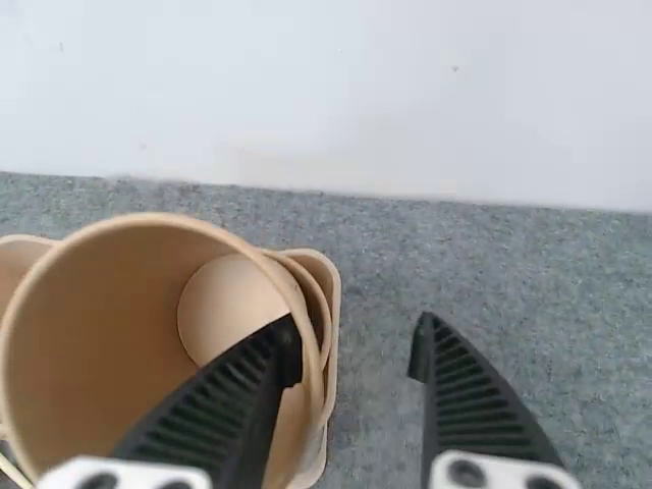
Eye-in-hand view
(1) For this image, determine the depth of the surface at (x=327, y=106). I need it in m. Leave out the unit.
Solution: 0.352
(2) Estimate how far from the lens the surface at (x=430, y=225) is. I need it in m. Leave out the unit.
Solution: 0.398
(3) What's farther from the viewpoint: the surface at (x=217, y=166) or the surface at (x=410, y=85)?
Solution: surface at (x=217, y=166)
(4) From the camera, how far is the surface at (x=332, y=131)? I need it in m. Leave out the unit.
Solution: 0.370
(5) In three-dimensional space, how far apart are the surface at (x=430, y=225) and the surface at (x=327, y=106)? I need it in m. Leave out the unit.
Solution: 0.134
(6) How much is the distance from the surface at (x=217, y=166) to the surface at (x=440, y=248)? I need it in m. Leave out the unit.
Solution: 0.204
